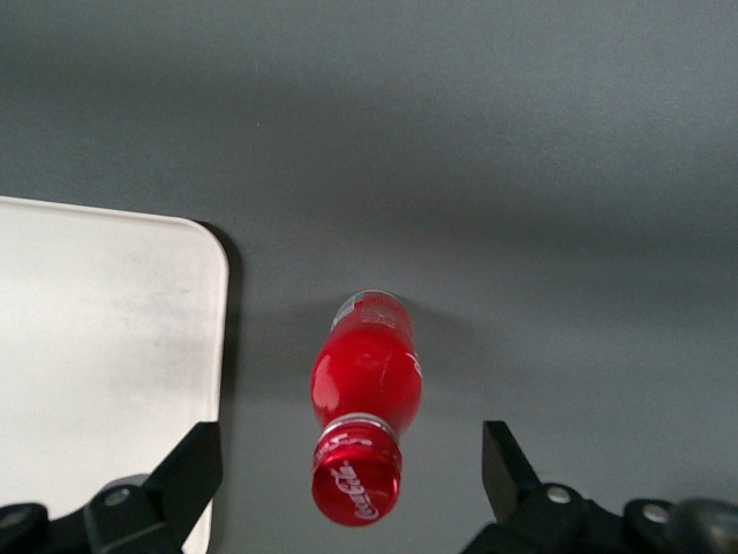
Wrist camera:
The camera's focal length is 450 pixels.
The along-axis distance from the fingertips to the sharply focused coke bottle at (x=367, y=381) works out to 1.7 centimeters.
